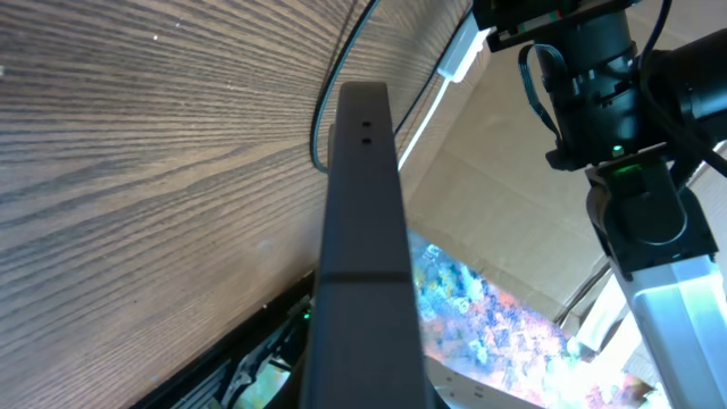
Measured from the camera, the spot at (257, 189) sits behind the spot at (67, 270) by 9.1 centimetres.
Seen from the camera, the spot at (603, 369) lies further off than the spot at (427, 73) by about 41.4 centimetres.
The spot at (486, 362) appears at a camera distance of 7.3 centimetres.
In this image, the depth of the spot at (358, 46) is roughly 24.3 centimetres.
Going straight from the spot at (427, 73) to the spot at (358, 46) covers 19.3 centimetres.
The estimated depth of the spot at (50, 306) from the camera is 14.6 centimetres.
